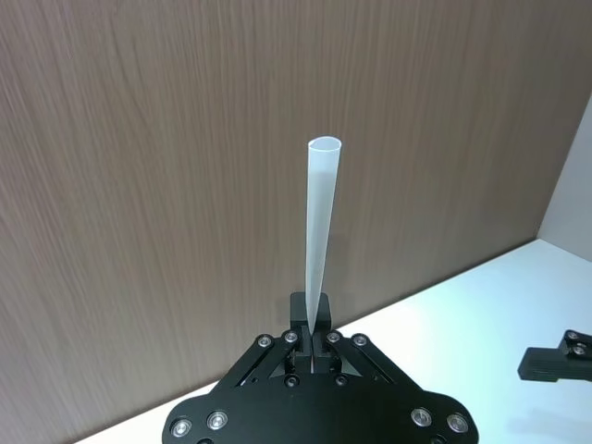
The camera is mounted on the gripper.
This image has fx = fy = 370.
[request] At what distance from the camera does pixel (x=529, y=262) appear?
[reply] 65.7 centimetres.
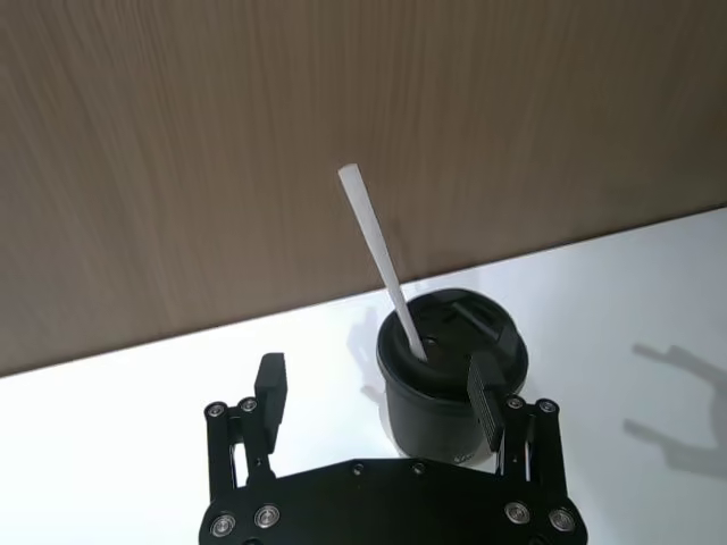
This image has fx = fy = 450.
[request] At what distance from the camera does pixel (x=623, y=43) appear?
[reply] 38.2 centimetres.
